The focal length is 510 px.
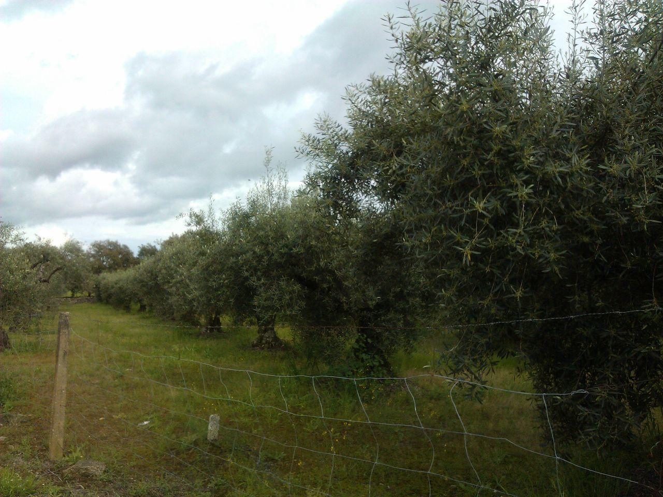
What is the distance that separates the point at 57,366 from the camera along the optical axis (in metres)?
7.02

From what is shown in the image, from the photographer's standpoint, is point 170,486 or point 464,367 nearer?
point 464,367

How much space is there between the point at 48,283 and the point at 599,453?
82.9ft

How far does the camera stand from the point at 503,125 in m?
4.46

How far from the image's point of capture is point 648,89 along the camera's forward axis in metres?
4.80

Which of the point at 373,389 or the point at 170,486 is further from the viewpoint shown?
the point at 373,389

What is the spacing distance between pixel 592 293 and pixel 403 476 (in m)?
3.68

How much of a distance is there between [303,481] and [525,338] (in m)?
3.50

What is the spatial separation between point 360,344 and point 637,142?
7888 mm

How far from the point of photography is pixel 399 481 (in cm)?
692

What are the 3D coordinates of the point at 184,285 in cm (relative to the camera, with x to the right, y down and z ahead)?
(-751, 189, 2606)

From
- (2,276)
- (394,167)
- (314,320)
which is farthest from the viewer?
(2,276)

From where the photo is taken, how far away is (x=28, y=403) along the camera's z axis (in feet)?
33.6

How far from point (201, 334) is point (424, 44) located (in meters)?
20.6

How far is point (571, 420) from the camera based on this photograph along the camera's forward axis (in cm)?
561

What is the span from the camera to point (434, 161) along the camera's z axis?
497 centimetres

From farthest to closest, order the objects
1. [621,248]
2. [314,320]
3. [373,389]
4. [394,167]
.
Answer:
[314,320]
[373,389]
[394,167]
[621,248]

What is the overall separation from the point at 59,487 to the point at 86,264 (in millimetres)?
36346

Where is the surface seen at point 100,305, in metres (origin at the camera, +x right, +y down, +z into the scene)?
(-28.28, 7.00, 62.53)

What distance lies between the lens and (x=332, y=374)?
1093 centimetres

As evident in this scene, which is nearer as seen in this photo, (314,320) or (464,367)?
(464,367)

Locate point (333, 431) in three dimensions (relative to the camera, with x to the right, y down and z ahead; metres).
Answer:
(0.04, 3.09, 8.62)

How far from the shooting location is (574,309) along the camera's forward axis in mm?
5207
